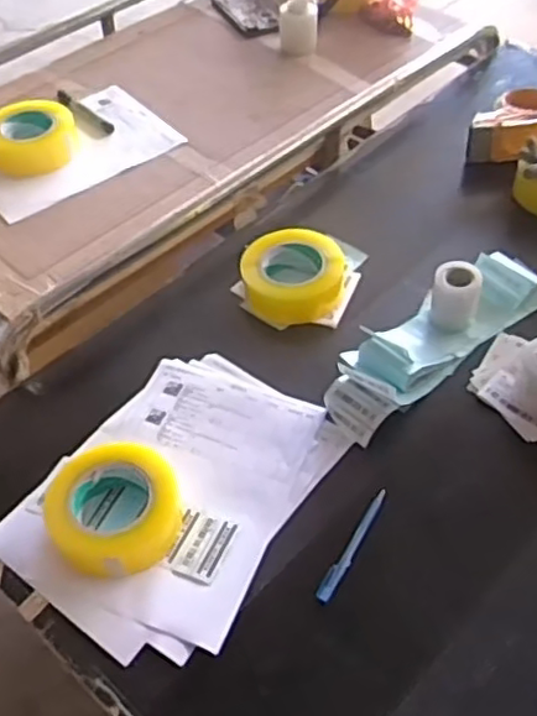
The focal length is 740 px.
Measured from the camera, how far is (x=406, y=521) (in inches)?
29.48

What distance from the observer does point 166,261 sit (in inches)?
40.00

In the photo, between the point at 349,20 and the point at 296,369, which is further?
the point at 349,20

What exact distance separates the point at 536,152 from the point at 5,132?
78.6cm

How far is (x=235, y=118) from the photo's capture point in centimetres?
124.6

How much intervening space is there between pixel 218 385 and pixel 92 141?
0.52m

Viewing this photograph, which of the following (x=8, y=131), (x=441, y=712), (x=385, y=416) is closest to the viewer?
(x=441, y=712)

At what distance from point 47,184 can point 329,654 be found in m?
0.81

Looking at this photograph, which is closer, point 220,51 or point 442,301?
point 442,301

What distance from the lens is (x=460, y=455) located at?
798mm

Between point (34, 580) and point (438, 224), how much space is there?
752 mm

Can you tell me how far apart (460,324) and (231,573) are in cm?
42.2

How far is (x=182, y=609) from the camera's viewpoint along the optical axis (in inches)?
27.21

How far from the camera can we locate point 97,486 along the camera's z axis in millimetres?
784

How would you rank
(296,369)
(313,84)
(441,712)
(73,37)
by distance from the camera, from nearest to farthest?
(441,712) < (296,369) < (313,84) < (73,37)

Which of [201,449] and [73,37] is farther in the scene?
[73,37]

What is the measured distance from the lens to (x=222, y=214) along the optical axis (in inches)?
42.60

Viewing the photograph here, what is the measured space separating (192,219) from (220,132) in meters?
0.27

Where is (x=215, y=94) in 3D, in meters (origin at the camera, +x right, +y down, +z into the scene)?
(-0.090, -0.452, 1.300)

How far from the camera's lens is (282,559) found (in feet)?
2.38

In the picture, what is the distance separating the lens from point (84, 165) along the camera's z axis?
1.14 meters

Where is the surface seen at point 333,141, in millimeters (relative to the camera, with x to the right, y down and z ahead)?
(103, -342, 1190)

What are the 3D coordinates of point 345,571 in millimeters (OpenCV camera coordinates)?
(75, 207, 706)
